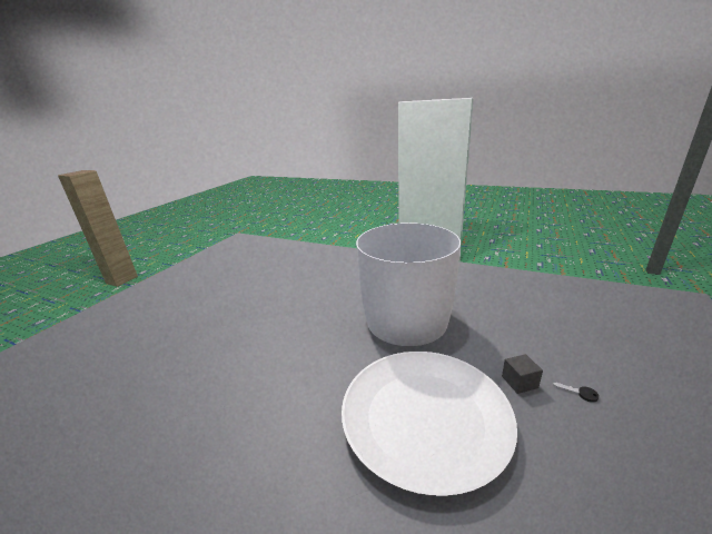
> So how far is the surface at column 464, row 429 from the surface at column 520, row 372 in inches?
3.6
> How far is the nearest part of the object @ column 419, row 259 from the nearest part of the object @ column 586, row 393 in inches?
5.5
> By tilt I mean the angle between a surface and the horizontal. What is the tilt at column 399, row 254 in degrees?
88
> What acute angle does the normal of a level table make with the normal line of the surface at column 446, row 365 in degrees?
28
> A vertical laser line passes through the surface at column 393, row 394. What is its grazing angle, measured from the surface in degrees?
90
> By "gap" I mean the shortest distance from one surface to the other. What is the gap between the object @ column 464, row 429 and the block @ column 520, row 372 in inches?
1.0
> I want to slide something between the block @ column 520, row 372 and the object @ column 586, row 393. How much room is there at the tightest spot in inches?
0.7
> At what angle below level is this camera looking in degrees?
27
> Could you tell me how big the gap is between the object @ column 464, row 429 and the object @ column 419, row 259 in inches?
1.1
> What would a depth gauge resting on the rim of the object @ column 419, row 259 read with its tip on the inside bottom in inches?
5.0
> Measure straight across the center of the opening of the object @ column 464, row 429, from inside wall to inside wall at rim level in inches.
6.6
